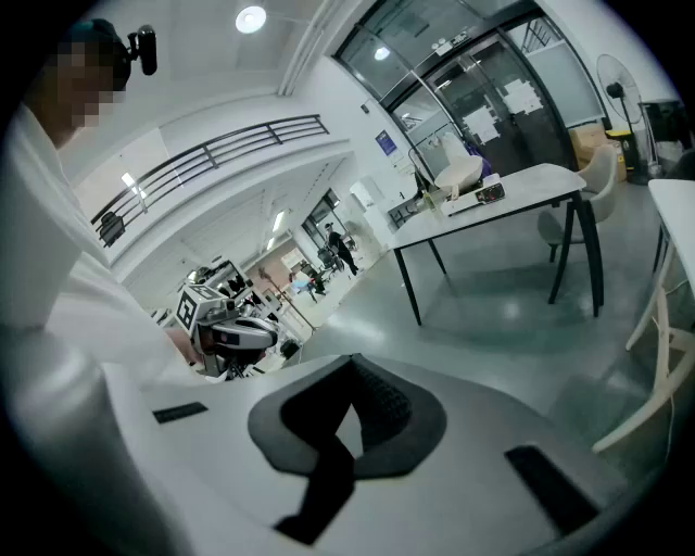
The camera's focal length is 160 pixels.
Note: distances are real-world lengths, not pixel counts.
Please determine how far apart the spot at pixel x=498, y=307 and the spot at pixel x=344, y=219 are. roughly 403 cm
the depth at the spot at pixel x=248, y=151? roughly 213 cm
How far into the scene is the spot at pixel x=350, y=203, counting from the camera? roughly 386 cm
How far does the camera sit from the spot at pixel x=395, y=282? roughly 232 cm
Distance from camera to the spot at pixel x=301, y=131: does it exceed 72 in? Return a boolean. true
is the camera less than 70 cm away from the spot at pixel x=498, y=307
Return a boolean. false
